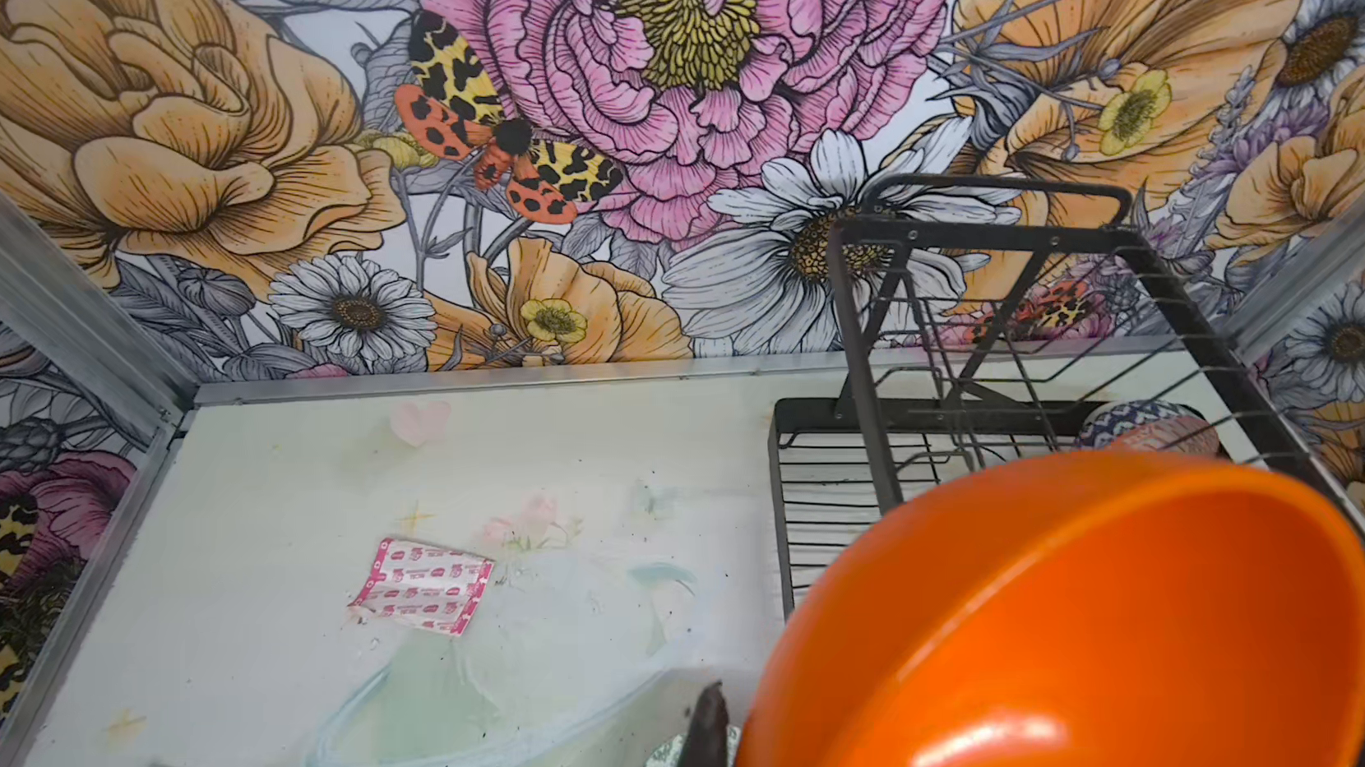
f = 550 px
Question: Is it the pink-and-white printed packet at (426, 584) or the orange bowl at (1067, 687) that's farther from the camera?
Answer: pink-and-white printed packet

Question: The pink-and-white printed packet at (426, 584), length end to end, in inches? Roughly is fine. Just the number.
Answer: 3

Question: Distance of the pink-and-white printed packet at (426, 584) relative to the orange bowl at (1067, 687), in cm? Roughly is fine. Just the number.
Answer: 45

